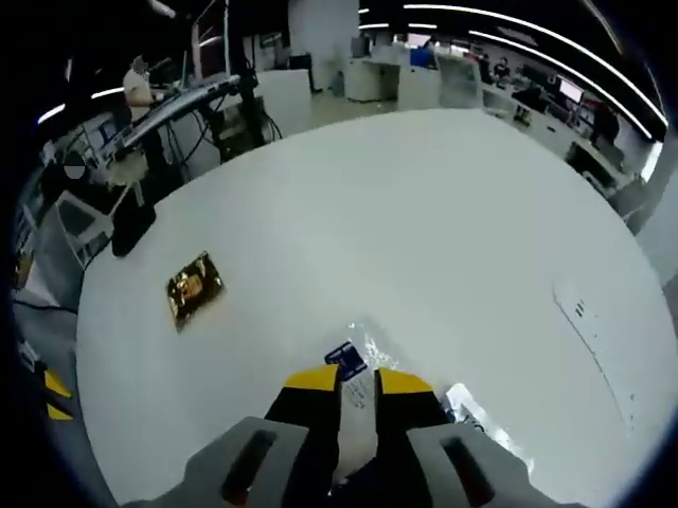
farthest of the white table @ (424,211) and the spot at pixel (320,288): The white table @ (424,211).
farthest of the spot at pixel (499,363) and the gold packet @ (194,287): The gold packet @ (194,287).
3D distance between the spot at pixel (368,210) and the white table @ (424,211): 59 millimeters.
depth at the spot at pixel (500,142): 376 millimeters.
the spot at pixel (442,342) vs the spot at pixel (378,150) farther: The spot at pixel (378,150).
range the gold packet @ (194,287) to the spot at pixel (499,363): 262 millimeters.
